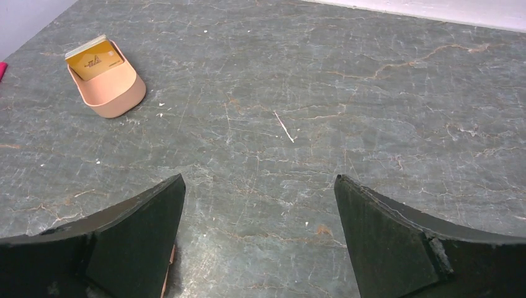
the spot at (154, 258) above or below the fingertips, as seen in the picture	below
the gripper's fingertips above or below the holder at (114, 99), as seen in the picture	below
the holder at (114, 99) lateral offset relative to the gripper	25 centimetres left
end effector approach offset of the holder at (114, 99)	27 centimetres
